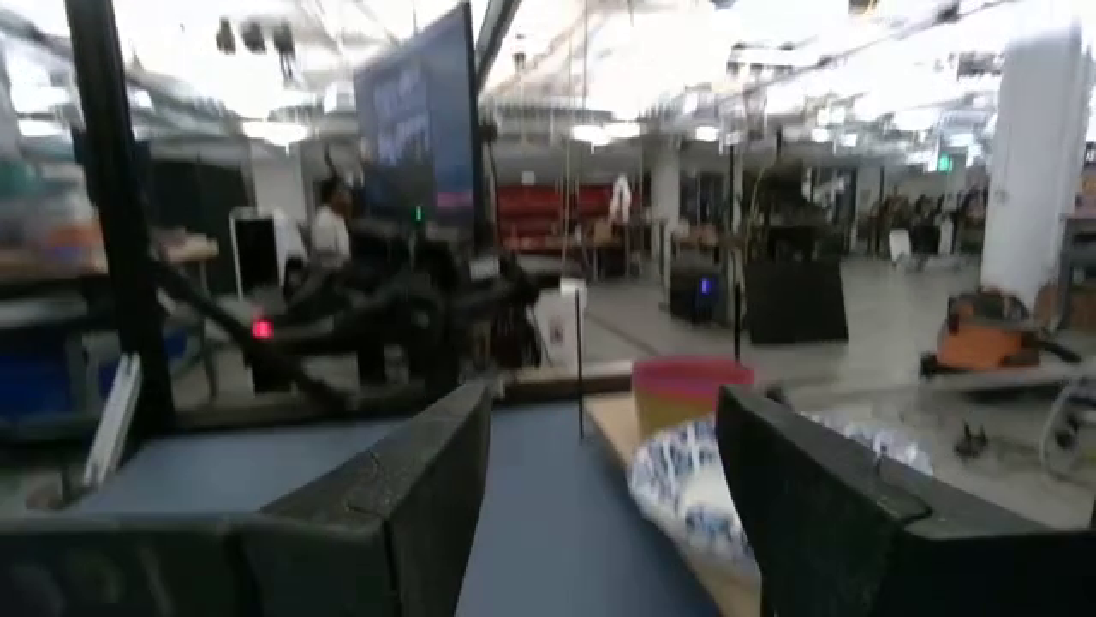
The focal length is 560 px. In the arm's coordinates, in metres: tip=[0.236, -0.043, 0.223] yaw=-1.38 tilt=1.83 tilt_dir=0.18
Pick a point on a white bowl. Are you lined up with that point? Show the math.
White bowl: pixel (675, 472)
Going straight down, the gripper lands: below the image
Gap right in the image ≈ 0.074 m
Gap up in the image ≈ 0.293 m
Image right, in the arm's axes = (cos(yaw), sin(yaw)) = (cos(-1.38), sin(-1.38)) = (0.190, -0.982)
Image up, in the arm's axes = (-sin(yaw), cos(yaw)) = (0.982, 0.190)
Move = gap right × image right + gap up × image up = 0.074 × (0.190, -0.982) + 0.293 × (0.982, 0.190) = (0.302, -0.017) m
Target = tip + move = (0.236, -0.043) + (0.302, -0.017) = (0.538, -0.060) m
Distance to move = √(0.302² + (-0.017)²) = 0.302 m
Lined up (within 0.02 m)? 0.302 ≥ 0.02, so no
